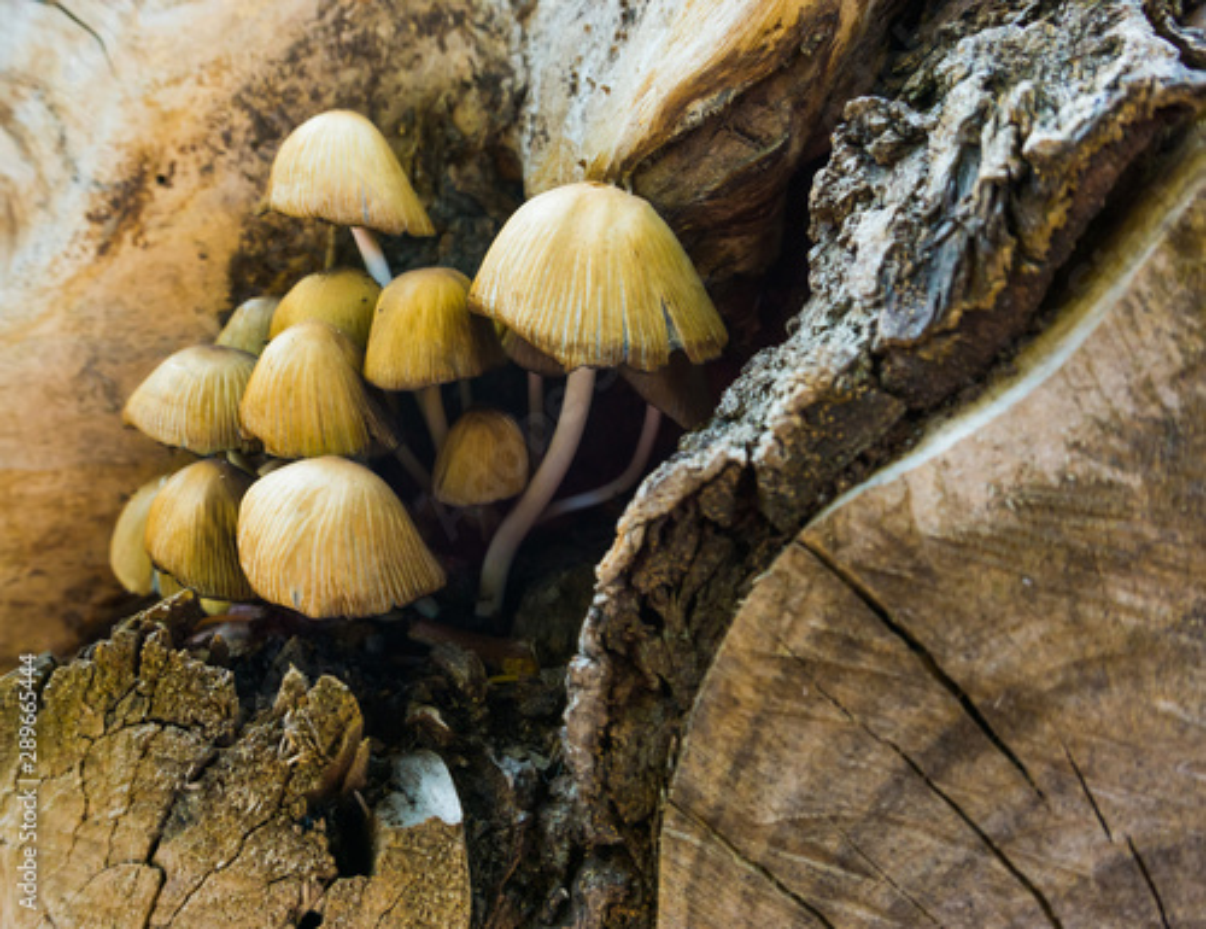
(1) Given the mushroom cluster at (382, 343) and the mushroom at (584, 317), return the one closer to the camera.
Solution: mushroom
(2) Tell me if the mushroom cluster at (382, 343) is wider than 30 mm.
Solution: Yep
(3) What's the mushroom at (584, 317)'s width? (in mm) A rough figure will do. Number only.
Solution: 29
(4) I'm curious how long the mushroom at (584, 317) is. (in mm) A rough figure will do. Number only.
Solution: 50
